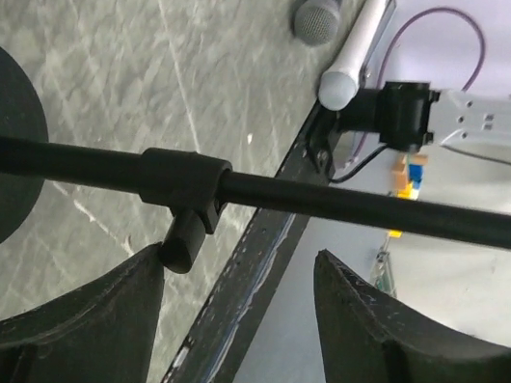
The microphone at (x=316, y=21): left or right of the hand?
Right, I think.
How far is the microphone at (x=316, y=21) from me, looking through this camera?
Its depth is about 45.3 cm.
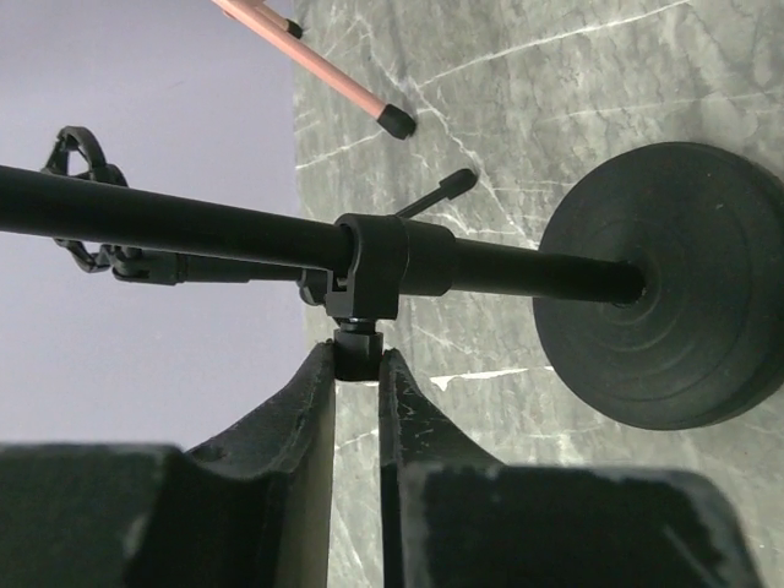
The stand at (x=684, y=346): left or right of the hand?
Right, I think.
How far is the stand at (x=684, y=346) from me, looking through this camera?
Its depth is about 19.2 cm.
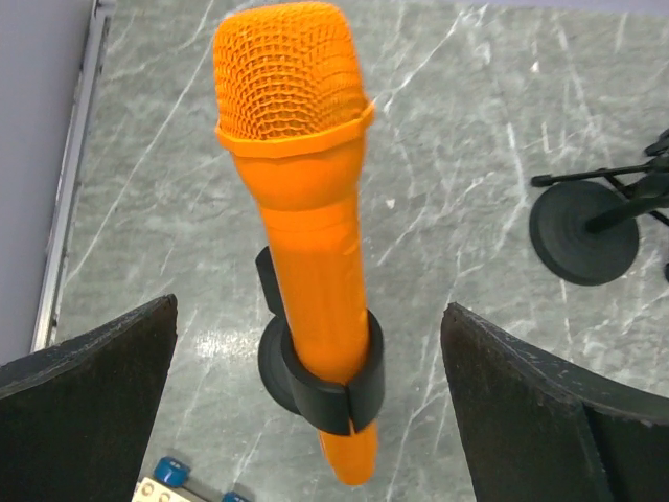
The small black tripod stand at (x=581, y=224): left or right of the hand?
Right, I think.
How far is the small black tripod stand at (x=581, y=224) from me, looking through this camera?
Its depth is about 46.6 cm.
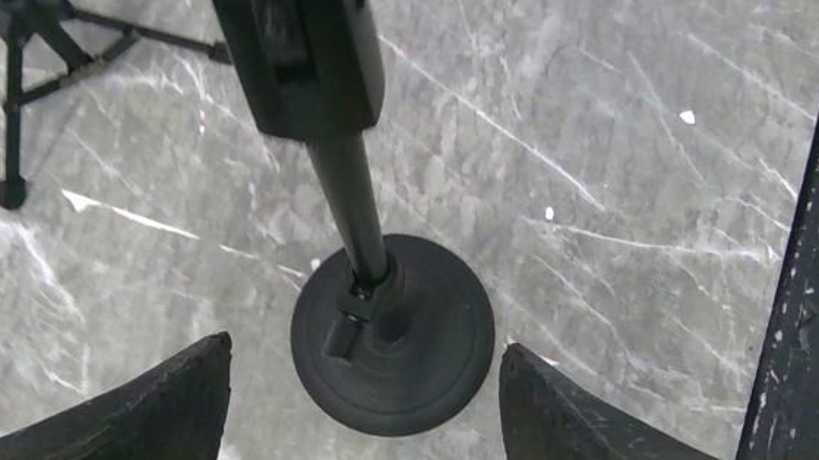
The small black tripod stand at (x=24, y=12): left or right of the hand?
Left, I think.
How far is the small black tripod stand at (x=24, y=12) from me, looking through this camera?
Its depth is about 34.4 cm.
